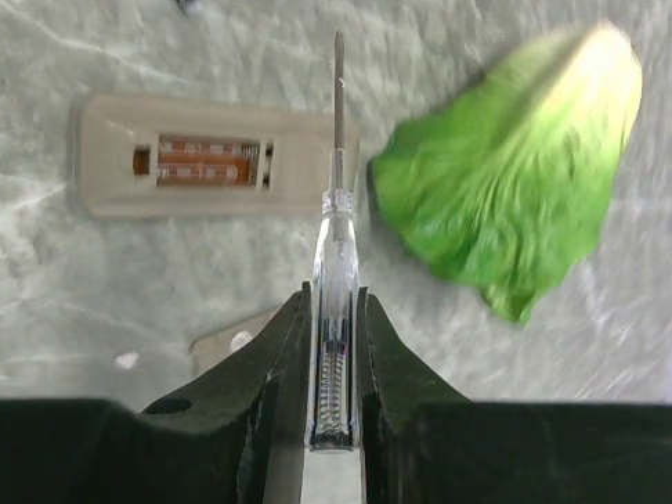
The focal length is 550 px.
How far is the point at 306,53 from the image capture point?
0.262 metres

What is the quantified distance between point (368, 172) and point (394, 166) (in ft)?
0.077

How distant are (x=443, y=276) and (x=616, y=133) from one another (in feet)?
0.388

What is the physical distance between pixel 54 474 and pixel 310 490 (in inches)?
14.15

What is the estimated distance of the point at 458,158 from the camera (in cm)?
27.8

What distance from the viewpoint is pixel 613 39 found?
0.952ft

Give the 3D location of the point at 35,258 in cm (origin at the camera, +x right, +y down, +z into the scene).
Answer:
(-12.1, 0.2, 22.1)

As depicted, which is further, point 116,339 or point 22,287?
point 116,339

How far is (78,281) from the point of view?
23.4cm

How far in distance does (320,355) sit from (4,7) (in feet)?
0.551

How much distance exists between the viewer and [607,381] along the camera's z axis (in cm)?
60.4

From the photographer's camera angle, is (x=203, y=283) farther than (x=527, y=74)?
No

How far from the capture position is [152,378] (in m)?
0.269

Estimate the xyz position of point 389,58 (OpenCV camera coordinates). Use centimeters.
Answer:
(2.9, -10.5, 29.2)

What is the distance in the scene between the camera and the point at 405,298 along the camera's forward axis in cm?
35.9

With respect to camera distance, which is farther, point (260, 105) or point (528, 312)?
point (528, 312)

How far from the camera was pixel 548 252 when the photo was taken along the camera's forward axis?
10.55 inches

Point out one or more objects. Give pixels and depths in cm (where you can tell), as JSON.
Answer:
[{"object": "clear-handled screwdriver", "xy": [333, 243]}, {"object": "beige case", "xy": [108, 166], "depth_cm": 20.7}]
